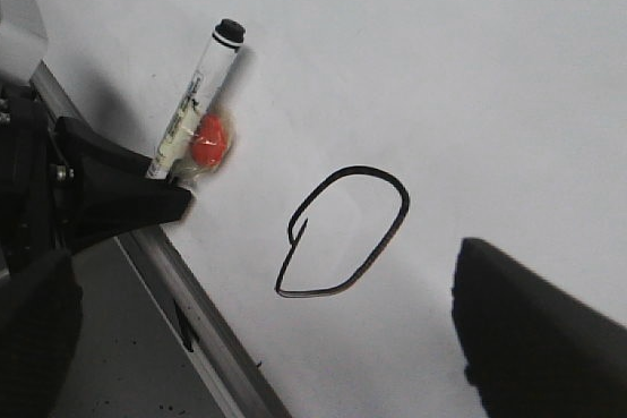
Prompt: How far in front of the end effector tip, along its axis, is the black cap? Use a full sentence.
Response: Looking down the gripper's axis, the fingertips are behind the black cap by 17.0 cm.

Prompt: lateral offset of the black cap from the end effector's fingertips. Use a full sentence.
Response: The TCP must translate sideways to align with the black cap, by 1.8 cm left.

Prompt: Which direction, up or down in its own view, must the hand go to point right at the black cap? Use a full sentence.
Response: In my own camera frame, to point at the black cap I have to go up.

